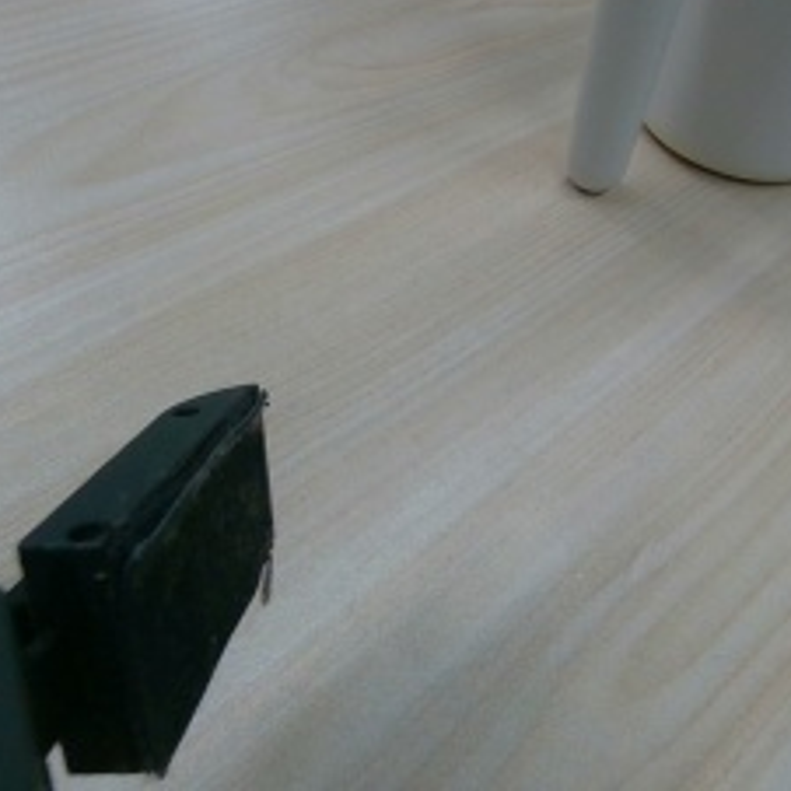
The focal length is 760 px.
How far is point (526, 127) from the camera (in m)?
0.244
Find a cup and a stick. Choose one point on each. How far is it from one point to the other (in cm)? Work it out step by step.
Cup: pixel (782, 57), depth ≈ 21.4 cm
Stick: pixel (621, 71), depth ≈ 19.5 cm
Gap in the image plane ≈ 5.0 cm
Depth gap = 21.4 - 19.5 = 1.9 cm
Total distance = sqrt(gap in the image plane^2 + depth gap^2) = sqrt(5.0^2 + 1.9^2) = 5.3 cm
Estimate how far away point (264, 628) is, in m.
0.132
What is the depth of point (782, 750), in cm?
13.2
